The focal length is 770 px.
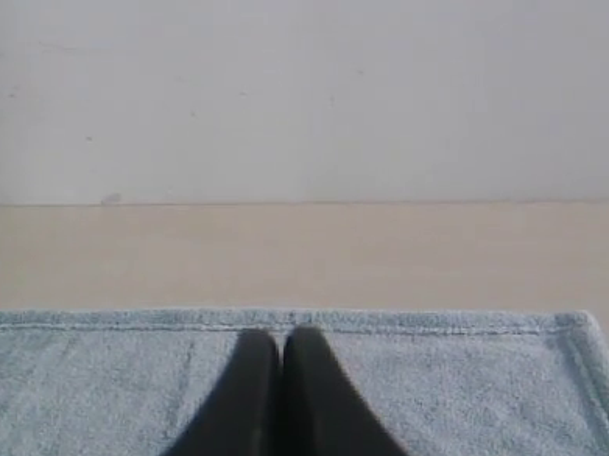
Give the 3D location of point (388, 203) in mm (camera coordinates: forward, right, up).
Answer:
(697, 76, 23)

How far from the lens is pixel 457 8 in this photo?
60.9cm

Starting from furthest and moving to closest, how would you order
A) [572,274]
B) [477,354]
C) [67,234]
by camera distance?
[67,234] → [572,274] → [477,354]

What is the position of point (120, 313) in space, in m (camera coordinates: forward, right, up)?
(0.543, -0.129, -0.060)

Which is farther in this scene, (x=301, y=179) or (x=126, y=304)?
(x=301, y=179)

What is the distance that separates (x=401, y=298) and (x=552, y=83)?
23.4cm

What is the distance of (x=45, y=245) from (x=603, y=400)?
442mm

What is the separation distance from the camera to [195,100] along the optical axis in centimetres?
66.1

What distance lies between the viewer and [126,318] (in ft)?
1.761

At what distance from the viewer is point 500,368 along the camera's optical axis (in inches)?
18.67

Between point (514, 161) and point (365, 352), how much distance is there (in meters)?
0.269

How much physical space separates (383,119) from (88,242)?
27.4 centimetres

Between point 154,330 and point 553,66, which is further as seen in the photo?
point 553,66

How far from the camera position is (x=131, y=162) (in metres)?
0.694

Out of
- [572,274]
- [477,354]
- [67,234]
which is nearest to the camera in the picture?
[477,354]

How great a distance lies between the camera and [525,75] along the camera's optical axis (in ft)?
2.080

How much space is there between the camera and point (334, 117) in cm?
66.2

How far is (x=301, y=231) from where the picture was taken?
25.71 inches

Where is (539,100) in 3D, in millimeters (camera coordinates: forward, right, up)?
(644, 197, 107)

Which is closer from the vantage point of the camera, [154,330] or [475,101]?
[154,330]

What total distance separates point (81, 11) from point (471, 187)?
36.8cm

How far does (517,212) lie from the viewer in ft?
2.200

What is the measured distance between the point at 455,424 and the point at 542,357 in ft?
0.281
